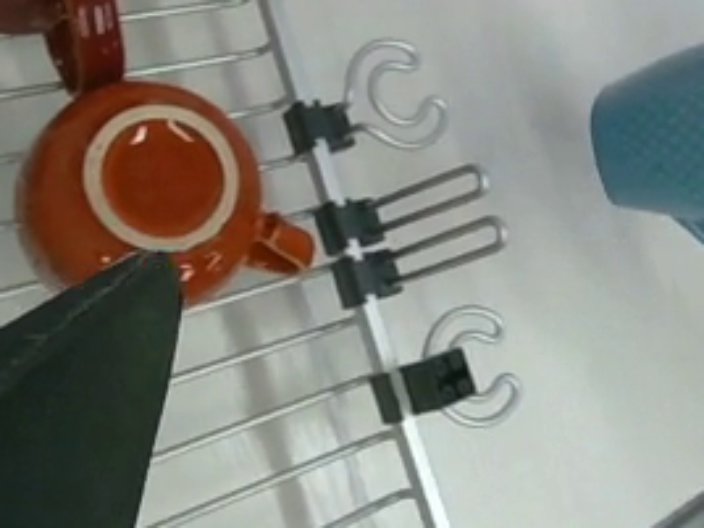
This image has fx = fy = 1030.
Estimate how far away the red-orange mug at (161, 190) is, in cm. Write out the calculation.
True size ≈ 7.8 cm
Edges: (21, 233), (255, 163)
Size in pixels = √((255 − 21)² + (233 − 163)²) = 244 px
Depth = focal length × true size ÷ size in pixels = 1030 × 7.8 ÷ 244 = 32.9 cm
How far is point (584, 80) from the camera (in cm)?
57.5
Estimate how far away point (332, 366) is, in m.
0.46
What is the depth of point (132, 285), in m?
0.13
